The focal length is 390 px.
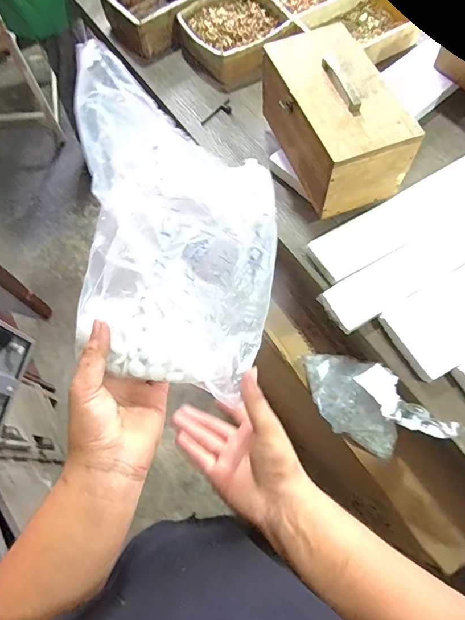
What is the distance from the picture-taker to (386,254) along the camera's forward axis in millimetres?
800

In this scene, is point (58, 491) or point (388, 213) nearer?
point (58, 491)

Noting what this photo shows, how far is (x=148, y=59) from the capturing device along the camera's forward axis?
43.74 inches

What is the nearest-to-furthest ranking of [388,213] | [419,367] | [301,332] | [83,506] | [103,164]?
[83,506] < [103,164] < [419,367] < [388,213] < [301,332]

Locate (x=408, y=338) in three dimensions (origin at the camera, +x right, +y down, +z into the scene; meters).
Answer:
(0.331, 0.053, 0.730)

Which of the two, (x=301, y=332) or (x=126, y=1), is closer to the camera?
(x=301, y=332)

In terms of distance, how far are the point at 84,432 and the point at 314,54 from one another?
0.812 m

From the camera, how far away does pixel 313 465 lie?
1260mm

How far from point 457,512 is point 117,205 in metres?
0.828

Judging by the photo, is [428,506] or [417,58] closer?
[428,506]

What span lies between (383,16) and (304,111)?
0.664 m

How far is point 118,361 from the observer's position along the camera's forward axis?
0.358 m

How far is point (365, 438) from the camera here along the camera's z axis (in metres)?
0.812

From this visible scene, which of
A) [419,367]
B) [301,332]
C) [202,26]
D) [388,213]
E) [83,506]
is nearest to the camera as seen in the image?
[83,506]

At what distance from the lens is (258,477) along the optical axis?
373 millimetres

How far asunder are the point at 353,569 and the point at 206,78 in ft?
3.752

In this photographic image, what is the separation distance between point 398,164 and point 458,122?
37.8 centimetres

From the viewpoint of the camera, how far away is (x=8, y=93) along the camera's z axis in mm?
2177

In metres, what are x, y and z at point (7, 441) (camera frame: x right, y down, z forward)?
(-0.552, 0.323, 0.963)

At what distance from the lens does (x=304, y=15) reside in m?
1.126

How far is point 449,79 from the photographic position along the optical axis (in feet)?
3.198

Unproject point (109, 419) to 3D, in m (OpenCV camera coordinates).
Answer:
(-0.103, 0.091, 0.327)

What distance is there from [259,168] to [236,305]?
0.157 meters
